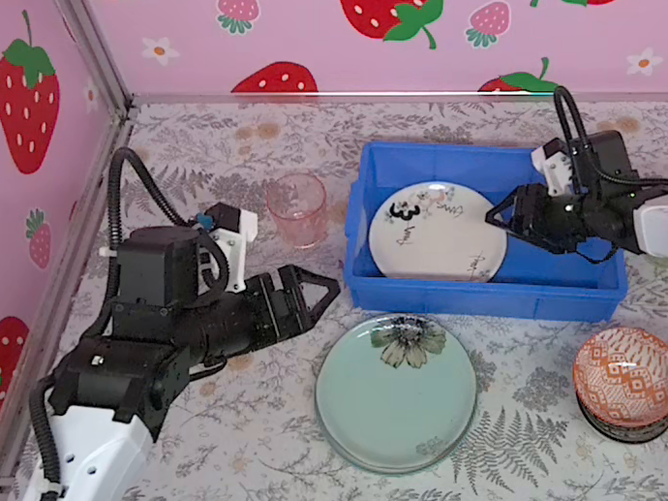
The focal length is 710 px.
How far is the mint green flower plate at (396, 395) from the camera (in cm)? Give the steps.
Real size: about 20.9 cm
Edges: (312, 395), (479, 395)
Size in pixels = 479 - 312 = 167 px
Distance = focal length * real size / size in pixels = 710 * 20.9 / 167 = 88.9 cm
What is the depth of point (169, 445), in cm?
86.9
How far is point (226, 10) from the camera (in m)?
1.140
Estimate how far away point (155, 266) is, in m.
0.571
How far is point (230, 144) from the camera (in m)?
1.180
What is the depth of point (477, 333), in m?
0.959
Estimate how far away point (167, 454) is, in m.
0.863
